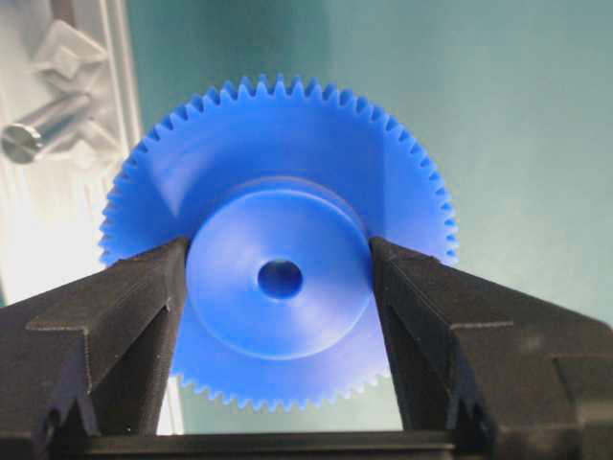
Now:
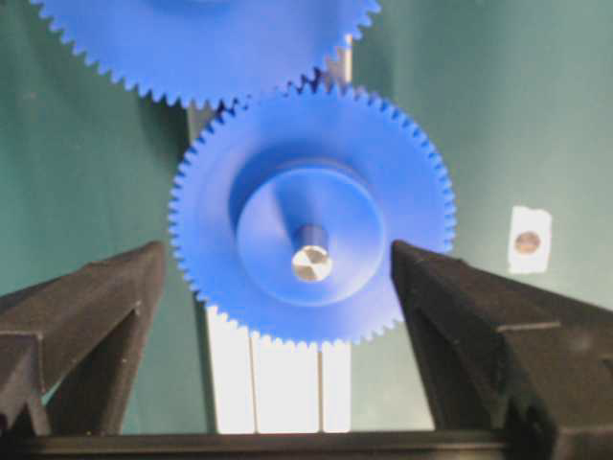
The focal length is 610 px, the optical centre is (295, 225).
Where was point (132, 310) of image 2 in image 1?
on the gripper
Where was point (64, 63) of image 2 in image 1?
out of view
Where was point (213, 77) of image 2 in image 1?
out of view
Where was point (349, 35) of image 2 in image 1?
out of view
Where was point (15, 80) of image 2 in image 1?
out of view
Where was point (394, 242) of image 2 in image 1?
on the gripper
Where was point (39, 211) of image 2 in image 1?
out of view
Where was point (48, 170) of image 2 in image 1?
out of view
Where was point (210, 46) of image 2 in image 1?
out of view
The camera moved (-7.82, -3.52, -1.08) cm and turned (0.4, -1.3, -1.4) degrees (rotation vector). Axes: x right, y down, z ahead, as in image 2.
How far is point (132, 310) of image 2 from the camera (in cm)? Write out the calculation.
Same point in image 1: it moves with the camera, so can't triangulate
Depth by eye ~ 14.1 cm
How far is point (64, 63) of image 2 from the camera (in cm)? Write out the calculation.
Same point in image 1: out of view, so can't triangulate
Depth by eye ~ 24.4 cm
